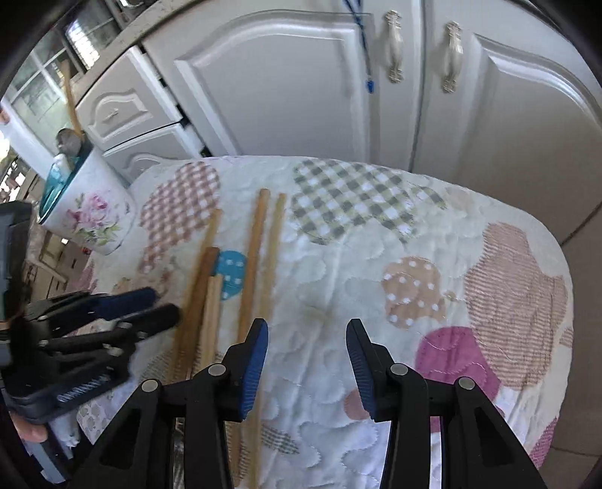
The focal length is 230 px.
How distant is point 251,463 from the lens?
0.370ft

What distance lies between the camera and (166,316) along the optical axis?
0.141 metres

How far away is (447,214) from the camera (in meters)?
0.153

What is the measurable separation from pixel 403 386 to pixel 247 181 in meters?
0.209

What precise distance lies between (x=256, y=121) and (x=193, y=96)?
143 mm

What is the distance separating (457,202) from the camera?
15.5 cm

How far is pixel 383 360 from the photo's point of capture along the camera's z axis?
3.29 inches

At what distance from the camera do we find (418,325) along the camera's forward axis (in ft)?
0.431

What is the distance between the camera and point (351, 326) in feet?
0.367

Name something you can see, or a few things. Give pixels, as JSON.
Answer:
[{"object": "floral cup", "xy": [88, 214]}]

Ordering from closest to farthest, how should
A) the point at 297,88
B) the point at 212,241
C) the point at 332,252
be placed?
the point at 332,252 < the point at 212,241 < the point at 297,88

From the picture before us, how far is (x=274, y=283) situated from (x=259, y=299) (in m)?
0.016

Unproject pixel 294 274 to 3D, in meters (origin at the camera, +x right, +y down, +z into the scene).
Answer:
(-0.007, 0.005, 0.163)

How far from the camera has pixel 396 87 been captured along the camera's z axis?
22.5 centimetres

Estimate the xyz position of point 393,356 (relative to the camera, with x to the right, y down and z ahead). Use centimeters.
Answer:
(5.5, 5.5, 12.8)

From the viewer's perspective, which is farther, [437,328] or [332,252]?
[332,252]

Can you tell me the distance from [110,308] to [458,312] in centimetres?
25.1

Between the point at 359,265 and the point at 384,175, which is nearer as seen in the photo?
the point at 359,265
